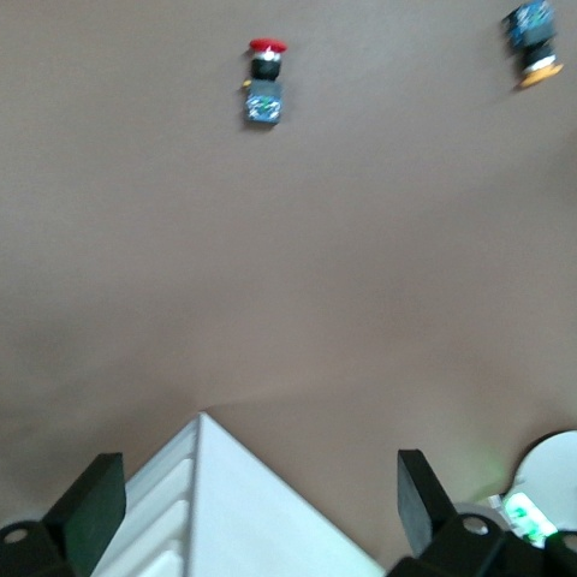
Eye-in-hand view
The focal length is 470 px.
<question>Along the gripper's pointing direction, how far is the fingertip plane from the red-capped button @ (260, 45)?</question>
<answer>Approximately 32.2 cm</answer>
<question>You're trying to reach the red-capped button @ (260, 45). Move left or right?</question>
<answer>Left</answer>
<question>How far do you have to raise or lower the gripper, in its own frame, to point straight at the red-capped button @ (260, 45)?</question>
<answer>26.5 cm up</answer>
